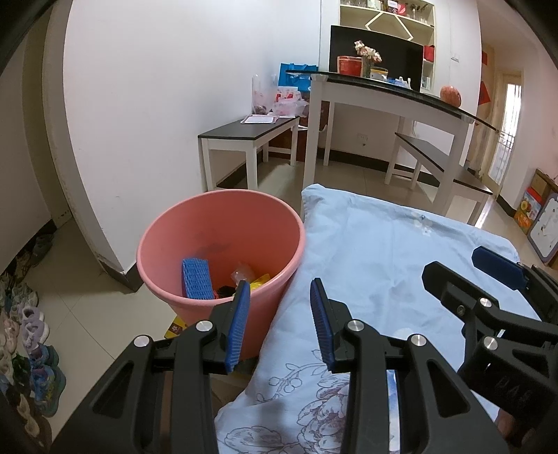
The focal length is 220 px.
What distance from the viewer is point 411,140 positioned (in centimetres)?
120.7

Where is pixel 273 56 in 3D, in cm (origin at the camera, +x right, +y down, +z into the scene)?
(-5.7, -153.5, 144.9)

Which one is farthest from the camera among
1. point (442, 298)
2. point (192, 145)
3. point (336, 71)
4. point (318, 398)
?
point (336, 71)

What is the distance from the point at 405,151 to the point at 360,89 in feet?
4.605

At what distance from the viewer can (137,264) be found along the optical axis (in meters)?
0.212

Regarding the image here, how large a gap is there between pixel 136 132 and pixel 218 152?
0.617m

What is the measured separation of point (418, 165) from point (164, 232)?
6.048 ft

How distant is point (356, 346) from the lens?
69 mm

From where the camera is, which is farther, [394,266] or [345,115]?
[345,115]

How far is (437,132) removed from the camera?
1.423 meters

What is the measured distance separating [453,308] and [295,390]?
14.1cm

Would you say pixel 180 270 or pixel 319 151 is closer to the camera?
pixel 180 270

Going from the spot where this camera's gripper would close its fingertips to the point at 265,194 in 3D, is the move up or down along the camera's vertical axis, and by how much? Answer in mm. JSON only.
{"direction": "up", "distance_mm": 90}

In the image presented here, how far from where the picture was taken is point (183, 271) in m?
0.339

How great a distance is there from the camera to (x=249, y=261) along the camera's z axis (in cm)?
41.2

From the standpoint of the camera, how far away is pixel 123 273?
67.1 centimetres

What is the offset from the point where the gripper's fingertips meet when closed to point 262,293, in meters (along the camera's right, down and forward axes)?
(-0.017, 0.025, 0.066)

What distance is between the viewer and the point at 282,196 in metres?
1.383

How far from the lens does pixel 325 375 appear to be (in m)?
0.158

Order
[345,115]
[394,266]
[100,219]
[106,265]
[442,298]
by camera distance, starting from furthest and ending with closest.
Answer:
[345,115]
[106,265]
[100,219]
[394,266]
[442,298]

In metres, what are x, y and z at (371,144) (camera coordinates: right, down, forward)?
(0.845, -0.785, 1.745)

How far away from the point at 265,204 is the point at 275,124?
0.987m

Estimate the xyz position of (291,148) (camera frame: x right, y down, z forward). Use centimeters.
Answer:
(9.6, -70.7, 178.7)

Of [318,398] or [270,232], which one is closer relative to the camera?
[318,398]

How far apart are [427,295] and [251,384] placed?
0.793 ft

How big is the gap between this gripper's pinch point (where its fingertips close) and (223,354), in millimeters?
68

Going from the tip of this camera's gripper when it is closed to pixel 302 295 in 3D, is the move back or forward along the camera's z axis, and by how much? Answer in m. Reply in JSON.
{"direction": "forward", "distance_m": 0.099}
